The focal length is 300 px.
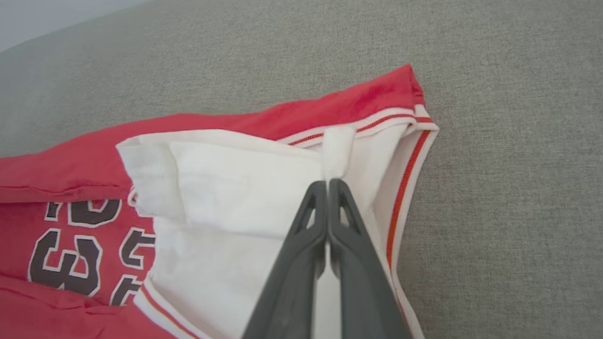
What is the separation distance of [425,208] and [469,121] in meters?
0.06

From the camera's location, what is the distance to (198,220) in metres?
0.17

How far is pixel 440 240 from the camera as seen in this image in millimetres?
143

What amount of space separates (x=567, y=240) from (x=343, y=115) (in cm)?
12.7

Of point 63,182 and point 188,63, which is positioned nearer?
point 63,182

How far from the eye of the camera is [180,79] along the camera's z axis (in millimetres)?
274

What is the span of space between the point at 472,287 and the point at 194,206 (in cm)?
14.8

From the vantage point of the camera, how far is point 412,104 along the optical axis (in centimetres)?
15.6

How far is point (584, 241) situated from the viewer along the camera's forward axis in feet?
0.39

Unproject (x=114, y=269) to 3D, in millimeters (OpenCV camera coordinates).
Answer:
(-121, 65, 205)

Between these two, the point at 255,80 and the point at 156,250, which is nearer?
the point at 156,250

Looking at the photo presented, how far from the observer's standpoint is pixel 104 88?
31.3cm

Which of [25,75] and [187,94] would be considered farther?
[25,75]

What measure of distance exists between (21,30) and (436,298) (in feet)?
3.14

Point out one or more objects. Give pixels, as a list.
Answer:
- garment (228, 182)

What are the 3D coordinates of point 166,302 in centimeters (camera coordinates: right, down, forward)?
(-7.1, 7.0, 16.2)

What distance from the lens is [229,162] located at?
16.3cm

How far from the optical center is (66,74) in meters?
0.36
